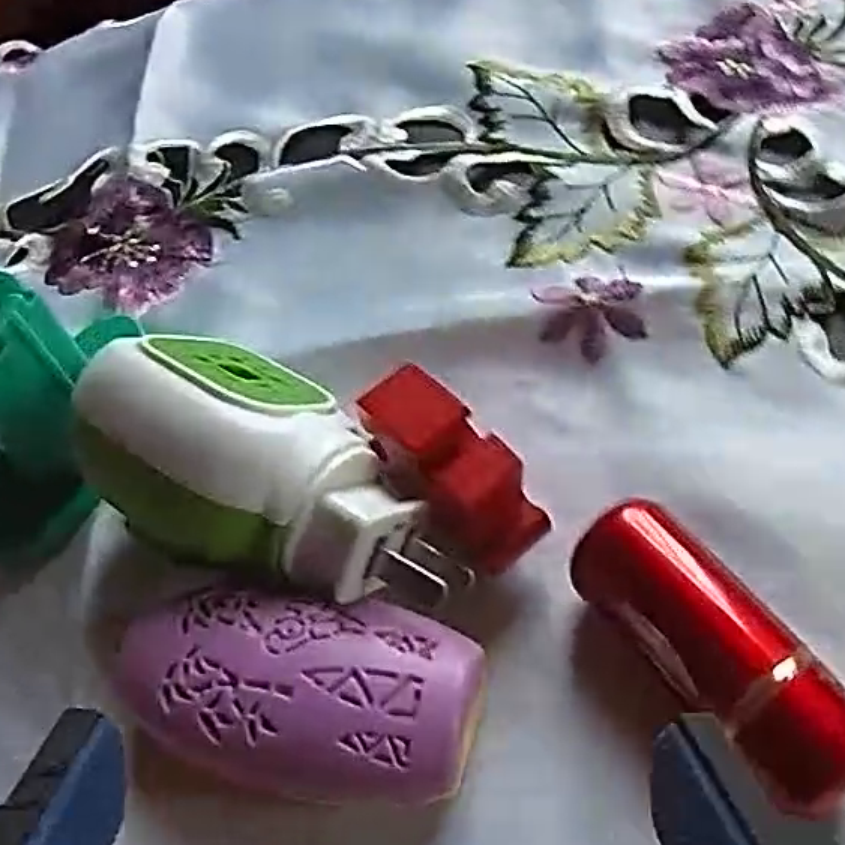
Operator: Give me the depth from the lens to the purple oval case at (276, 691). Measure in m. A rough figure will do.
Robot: Depth: 0.17 metres.
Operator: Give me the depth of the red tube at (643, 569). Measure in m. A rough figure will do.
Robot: Depth: 0.17 metres.
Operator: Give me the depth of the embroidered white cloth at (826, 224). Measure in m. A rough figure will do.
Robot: Depth: 0.23 metres.
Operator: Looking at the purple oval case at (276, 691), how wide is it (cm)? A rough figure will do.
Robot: 4 centimetres wide.
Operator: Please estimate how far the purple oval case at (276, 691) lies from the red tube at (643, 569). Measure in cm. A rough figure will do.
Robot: Roughly 7 centimetres.
